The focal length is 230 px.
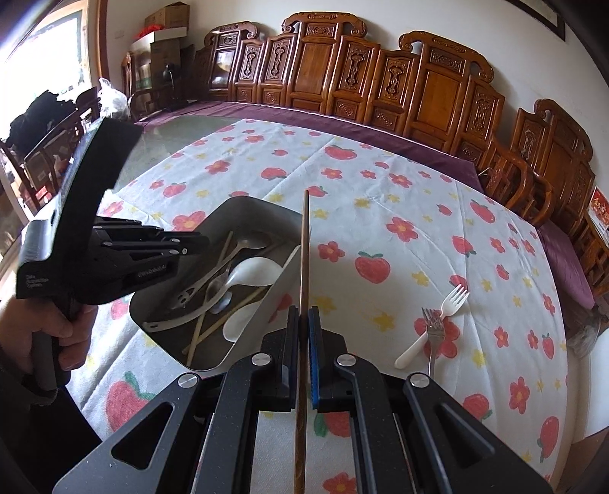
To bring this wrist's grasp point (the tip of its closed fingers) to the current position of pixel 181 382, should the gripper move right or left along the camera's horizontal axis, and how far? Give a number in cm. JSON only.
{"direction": "left", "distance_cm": 4.2}

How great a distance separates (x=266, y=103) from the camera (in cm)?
123.9

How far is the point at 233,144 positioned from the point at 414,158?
70.5 centimetres

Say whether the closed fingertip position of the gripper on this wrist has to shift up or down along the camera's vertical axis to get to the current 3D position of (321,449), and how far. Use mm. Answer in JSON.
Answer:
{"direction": "down", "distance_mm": 141}

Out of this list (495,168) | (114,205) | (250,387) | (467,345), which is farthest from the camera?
(495,168)

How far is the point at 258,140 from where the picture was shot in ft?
1.820

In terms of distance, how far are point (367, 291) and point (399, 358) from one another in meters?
0.092

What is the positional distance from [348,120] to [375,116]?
0.149m

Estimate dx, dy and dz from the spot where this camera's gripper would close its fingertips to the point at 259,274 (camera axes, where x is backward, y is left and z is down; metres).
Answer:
(-0.115, 0.047, -0.018)

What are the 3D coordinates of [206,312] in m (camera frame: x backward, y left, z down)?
(-0.236, 0.106, 0.062)

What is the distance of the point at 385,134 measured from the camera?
98.1 centimetres

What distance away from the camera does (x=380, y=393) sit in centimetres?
6.1

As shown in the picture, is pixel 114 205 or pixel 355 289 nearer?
pixel 355 289

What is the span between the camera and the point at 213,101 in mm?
1325

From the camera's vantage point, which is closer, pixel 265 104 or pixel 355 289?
pixel 355 289

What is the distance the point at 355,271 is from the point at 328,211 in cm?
12.0

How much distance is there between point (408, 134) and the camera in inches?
39.60

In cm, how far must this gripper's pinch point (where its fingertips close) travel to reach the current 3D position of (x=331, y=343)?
3.8

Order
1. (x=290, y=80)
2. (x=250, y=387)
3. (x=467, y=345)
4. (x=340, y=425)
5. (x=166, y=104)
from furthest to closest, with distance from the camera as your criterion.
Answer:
(x=166, y=104)
(x=290, y=80)
(x=467, y=345)
(x=340, y=425)
(x=250, y=387)

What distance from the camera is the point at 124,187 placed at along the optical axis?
1.326ft

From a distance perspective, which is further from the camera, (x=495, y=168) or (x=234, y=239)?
(x=495, y=168)

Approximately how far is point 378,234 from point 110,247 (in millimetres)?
336

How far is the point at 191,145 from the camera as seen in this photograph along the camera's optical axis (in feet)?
1.766

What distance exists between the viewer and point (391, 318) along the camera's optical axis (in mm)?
256

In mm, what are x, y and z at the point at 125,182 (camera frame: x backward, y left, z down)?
(-421, 424, -176)

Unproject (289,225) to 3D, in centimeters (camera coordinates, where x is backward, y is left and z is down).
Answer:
(-29.8, 1.8, -3.9)

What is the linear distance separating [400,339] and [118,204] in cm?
54.8
